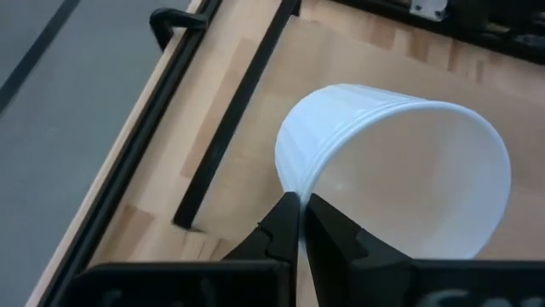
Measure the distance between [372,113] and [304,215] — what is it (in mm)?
45

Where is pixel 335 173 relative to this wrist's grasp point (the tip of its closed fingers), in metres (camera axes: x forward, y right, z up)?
(0.036, 0.022, 0.010)

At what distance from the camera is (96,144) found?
1.278 meters

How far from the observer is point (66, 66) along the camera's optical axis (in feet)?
4.522

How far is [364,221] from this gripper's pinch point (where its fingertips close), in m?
0.054

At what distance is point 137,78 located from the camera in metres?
1.365

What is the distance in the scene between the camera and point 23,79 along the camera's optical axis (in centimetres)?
135.4

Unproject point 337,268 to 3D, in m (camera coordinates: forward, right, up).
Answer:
(0.062, 0.014, -0.025)

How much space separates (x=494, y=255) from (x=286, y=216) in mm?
378

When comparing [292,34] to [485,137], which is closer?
[485,137]

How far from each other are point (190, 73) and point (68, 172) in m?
1.181

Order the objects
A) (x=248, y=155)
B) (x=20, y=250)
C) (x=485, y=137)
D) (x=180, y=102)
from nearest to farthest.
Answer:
(x=485, y=137) → (x=248, y=155) → (x=180, y=102) → (x=20, y=250)

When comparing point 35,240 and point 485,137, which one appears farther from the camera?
point 35,240

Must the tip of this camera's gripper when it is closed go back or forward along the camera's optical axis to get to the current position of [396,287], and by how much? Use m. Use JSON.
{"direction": "back", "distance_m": 0.071}

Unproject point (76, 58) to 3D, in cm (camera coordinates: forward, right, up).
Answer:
(139.1, -101.4, 49.8)

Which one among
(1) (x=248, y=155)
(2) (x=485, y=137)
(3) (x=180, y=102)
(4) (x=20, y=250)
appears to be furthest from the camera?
(4) (x=20, y=250)

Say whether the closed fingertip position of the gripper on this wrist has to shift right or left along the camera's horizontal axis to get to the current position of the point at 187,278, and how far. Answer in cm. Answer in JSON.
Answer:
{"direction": "left", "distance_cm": 2.1}

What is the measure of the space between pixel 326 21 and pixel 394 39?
0.354 ft

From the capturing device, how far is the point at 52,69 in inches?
54.03

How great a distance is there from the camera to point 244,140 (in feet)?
0.694

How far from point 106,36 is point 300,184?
171.8 cm

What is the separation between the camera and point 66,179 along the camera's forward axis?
123.6cm

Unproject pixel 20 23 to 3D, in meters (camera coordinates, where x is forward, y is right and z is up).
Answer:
(1.431, -1.329, 0.693)

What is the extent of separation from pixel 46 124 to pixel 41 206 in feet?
1.272

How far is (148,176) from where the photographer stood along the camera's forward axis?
14.35 inches

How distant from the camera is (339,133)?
103mm

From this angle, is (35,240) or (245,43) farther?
(35,240)
